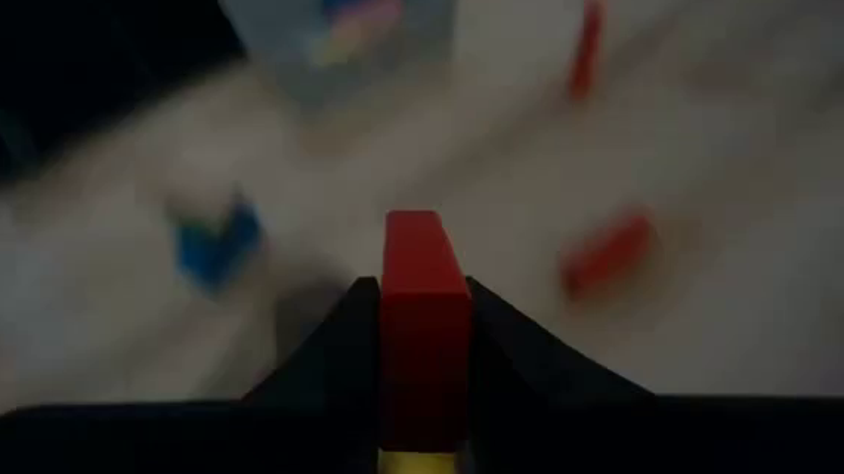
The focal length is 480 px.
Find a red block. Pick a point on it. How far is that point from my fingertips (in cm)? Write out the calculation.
Where the fingertips would meet: pixel (418, 298), depth: about 11.0 cm
Red block: pixel (424, 312), depth: about 7.9 cm
Ahead = object depth - fingertip depth = 7.9 - 11.0 = -3.1 cm
Right of the fingertips: about -0.2 cm
Down from the fingertips: about -0.3 cm
Distance = sqrt(ahead^2 + right^2 + down^2) = sqrt((-3.1)^2 + (-0.2)^2 + (-0.3)^2) = 3.1 cm
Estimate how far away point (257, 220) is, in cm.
37.1
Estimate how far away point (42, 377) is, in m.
0.33
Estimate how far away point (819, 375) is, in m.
0.26
